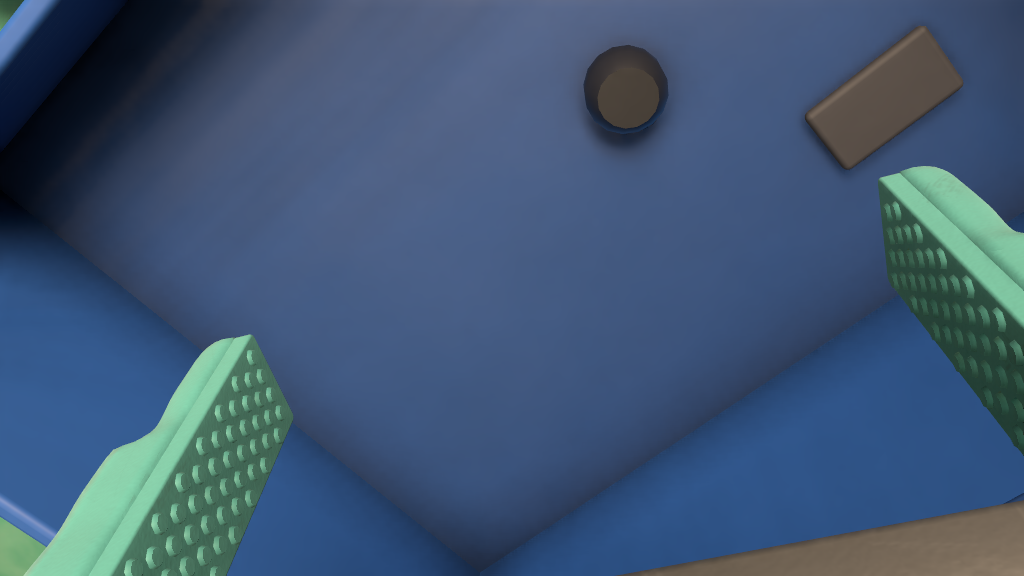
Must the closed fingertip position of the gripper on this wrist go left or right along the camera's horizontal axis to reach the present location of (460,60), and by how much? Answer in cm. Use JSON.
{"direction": "left", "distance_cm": 3.1}

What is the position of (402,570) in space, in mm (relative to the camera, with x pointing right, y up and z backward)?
(-59, -153, -462)

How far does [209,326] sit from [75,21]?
0.551 ft

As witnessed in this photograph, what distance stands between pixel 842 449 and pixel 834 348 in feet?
0.220

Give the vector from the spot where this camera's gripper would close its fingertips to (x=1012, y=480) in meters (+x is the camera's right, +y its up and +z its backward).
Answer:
(0.172, -0.066, -0.156)

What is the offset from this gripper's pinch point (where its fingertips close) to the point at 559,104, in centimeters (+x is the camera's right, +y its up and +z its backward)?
(1.3, 8.5, -23.0)

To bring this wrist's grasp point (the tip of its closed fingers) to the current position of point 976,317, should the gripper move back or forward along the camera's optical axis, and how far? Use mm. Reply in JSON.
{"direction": "back", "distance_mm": 44}

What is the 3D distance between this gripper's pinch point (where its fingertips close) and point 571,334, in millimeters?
286

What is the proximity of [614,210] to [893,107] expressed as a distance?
129mm

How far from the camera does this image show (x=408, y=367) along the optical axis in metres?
0.449

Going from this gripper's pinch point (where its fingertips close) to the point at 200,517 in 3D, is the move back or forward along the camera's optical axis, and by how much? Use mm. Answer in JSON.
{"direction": "back", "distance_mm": 26}

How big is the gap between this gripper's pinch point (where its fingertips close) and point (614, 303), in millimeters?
279

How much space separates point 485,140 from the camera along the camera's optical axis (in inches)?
15.38

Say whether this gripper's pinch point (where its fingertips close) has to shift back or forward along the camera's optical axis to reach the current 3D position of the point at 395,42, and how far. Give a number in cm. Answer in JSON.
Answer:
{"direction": "forward", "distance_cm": 21.9}

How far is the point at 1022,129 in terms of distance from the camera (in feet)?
1.253

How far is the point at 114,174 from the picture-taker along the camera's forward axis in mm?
403

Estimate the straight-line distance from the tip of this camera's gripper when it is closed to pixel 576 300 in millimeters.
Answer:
277

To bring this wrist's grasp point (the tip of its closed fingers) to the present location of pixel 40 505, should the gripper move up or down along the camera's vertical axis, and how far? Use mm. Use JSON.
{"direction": "down", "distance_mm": 79}

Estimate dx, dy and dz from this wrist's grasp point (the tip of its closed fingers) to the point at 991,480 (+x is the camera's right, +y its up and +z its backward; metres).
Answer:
(0.168, -0.067, -0.162)

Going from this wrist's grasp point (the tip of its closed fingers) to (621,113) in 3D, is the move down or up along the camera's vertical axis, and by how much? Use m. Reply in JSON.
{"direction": "up", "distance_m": 0.077}
